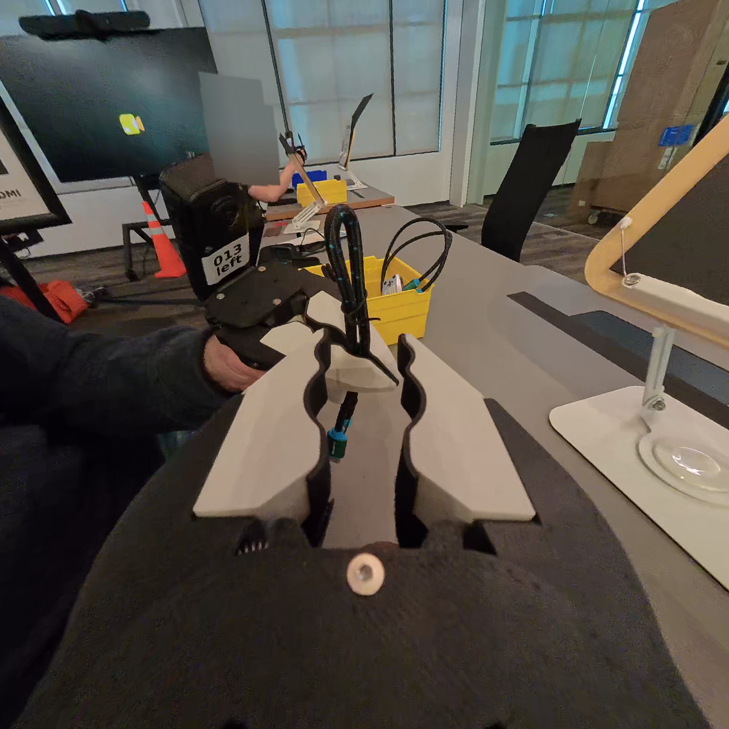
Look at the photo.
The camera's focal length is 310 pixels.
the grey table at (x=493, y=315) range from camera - 609 mm.
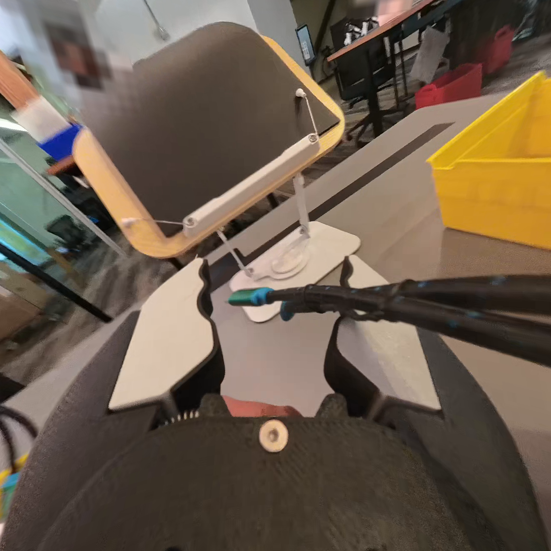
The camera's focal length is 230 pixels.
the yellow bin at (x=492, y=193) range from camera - 244 mm.
